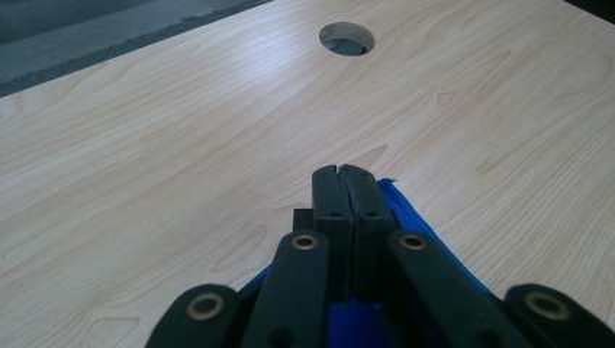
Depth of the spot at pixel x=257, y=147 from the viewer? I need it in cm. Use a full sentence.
In camera coordinates, the spot at pixel x=257, y=147 has a depth of 20.5 cm.

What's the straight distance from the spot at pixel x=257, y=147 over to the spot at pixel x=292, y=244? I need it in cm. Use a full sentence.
Measured point to point, the spot at pixel x=257, y=147 and the spot at pixel x=292, y=244 are 13.9 cm apart.

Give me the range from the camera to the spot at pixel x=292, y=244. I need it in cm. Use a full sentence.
The photo places the spot at pixel x=292, y=244 at a depth of 7.3 cm.

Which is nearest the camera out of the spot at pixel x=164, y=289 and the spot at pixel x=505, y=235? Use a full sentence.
Out of the spot at pixel x=164, y=289 and the spot at pixel x=505, y=235, closest to the camera is the spot at pixel x=164, y=289.

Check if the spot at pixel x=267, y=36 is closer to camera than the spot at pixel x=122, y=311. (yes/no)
no

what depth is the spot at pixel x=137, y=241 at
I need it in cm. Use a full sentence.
The spot at pixel x=137, y=241 lies at roughly 16.6 cm from the camera.

